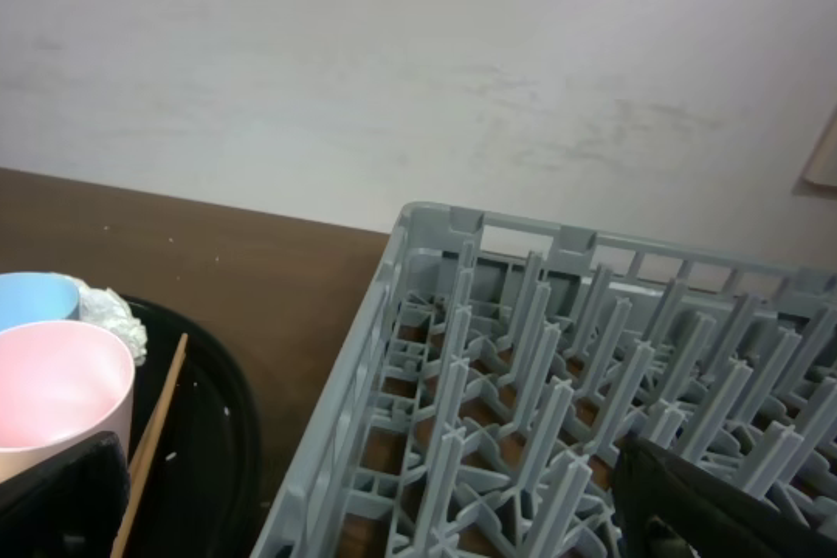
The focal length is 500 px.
Relative to my gripper, is the pink cup on the left or the right?

left

How far must the arm move sideways so the gripper is aligned with the chopstick (inches)?

left: 5.0

How much more forward travel do the fingers need to be level with the chopstick (inches)?

6.2

